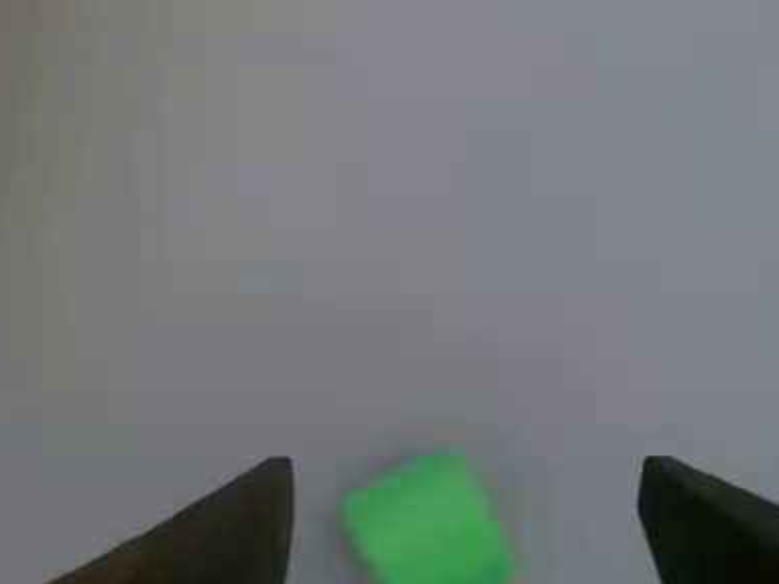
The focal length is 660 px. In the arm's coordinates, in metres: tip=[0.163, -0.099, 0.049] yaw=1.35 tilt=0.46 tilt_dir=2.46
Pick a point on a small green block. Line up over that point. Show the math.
Small green block: pixel (426, 540)
Going straight down, the gripper lands at: (397, 453)
Offset right in the image ≈ 0.002 m
Offset up in the image ≈ -0.018 m
Image right, in the arm's axes = (cos(yaw), sin(yaw)) = (cos(1.35), sin(1.35)) = (0.219, 0.976)
Image up, in the arm's axes = (-sin(yaw), cos(yaw)) = (-0.976, 0.219)
Move = offset right × image right + offset up × image up = 0.002 × (0.219, 0.976) + (-0.018) × (-0.976, 0.219) = (0.018, -0.002) m
Goal = tip + move = (0.163, -0.099) + (0.018, -0.002) = (0.181, -0.101) m
Distance to move = √(0.018² + (-0.002)²) = 0.018 m
Lined up before moving (within 0.02 m)? 0.018 < 0.02, so yes
